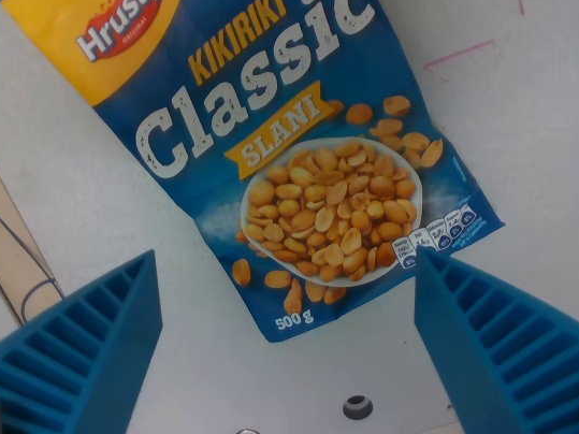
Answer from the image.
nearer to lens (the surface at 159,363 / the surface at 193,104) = The surface at 193,104.
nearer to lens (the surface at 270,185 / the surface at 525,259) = The surface at 270,185.
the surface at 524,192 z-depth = 35.4 centimetres.
